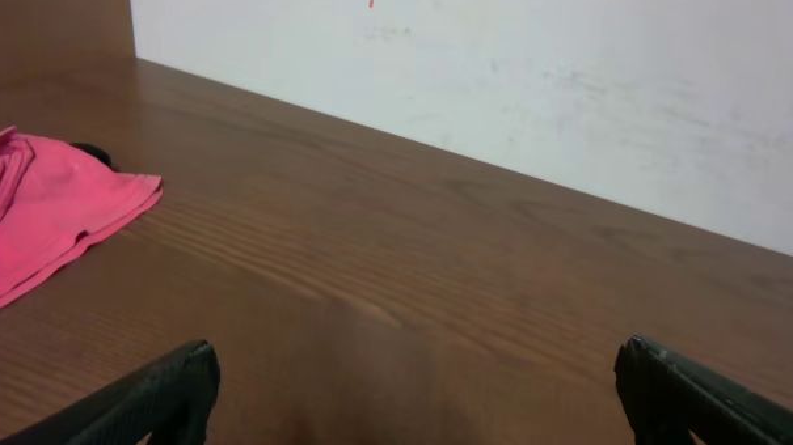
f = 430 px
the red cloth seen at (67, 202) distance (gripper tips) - 36.9cm
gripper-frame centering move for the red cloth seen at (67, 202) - left 27.9cm, down 7.0cm
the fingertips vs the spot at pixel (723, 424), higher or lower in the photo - higher
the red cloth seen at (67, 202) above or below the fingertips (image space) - above
